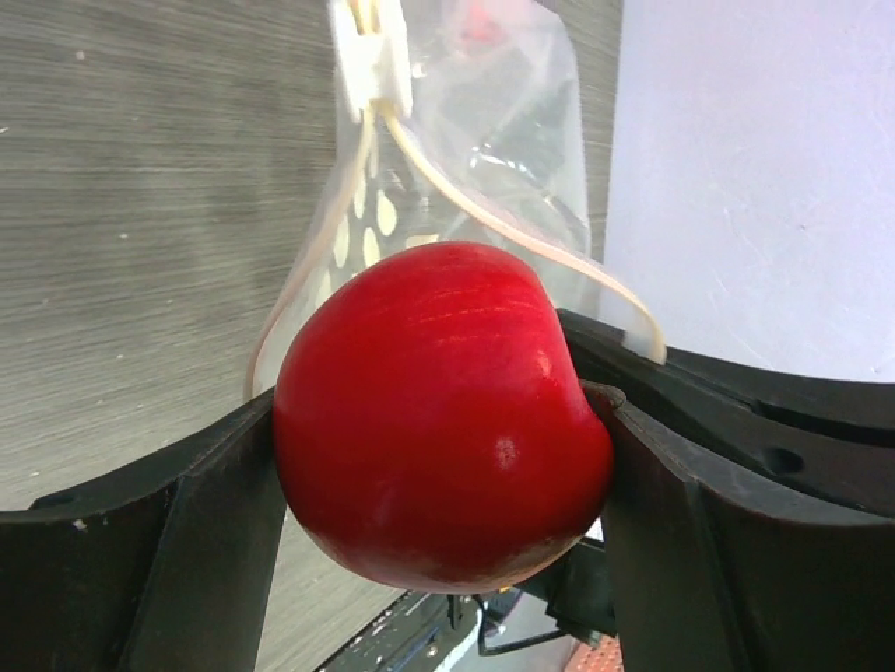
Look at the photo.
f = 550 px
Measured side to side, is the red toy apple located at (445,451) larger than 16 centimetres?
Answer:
No.
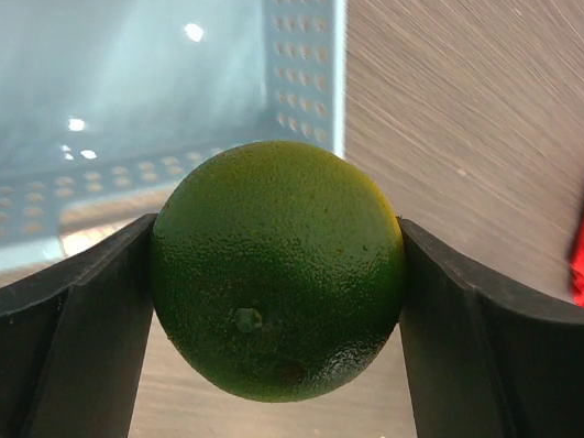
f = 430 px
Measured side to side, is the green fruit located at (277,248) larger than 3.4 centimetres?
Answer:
Yes.
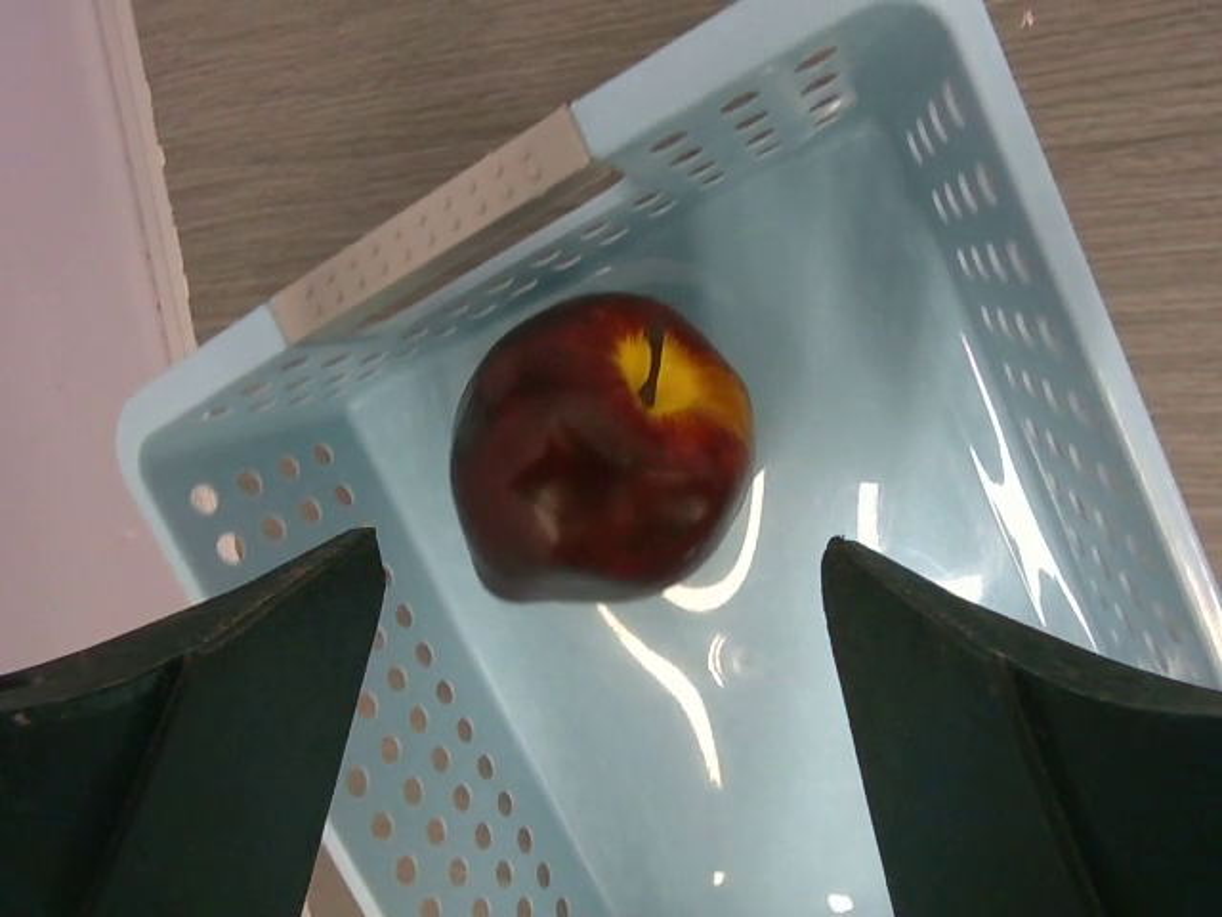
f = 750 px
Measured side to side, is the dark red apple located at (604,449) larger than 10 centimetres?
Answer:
No.
